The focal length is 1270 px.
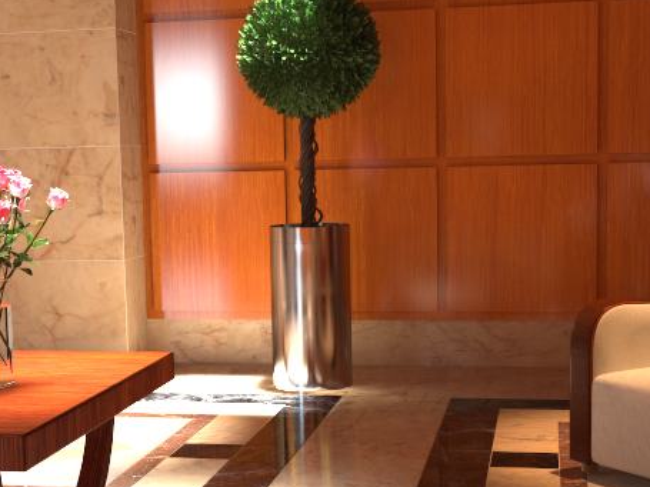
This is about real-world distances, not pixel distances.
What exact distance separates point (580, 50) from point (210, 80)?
1.91 metres

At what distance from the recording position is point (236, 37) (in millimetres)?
6717

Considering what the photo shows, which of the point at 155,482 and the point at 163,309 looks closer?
the point at 155,482

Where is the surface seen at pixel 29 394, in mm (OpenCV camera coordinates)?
(-760, 389, 3208)

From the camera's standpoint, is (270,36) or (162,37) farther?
(162,37)

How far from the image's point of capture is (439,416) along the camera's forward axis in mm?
5420

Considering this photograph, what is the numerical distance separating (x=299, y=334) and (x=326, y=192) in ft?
3.26

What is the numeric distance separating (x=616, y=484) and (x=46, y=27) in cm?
385

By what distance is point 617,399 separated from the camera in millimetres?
4238

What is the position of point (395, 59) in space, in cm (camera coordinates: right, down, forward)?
(36, -94, 659)

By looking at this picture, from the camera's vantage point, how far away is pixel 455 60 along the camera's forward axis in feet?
21.4

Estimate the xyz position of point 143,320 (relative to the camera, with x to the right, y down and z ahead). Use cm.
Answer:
(-99, 42, 688)

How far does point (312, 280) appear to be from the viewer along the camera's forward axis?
5.98m

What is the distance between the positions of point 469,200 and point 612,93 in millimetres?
876

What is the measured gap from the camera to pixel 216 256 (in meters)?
6.83

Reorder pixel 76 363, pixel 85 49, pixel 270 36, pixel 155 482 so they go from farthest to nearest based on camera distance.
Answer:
pixel 85 49, pixel 270 36, pixel 155 482, pixel 76 363

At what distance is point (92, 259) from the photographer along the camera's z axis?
260 inches

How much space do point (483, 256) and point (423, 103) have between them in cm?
84

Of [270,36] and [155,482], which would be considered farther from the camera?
[270,36]

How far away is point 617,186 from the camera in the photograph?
21.2 feet

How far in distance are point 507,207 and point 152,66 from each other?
203cm

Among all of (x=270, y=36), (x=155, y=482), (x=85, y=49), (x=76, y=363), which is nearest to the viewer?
(x=76, y=363)

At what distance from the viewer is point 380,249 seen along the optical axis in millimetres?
6674
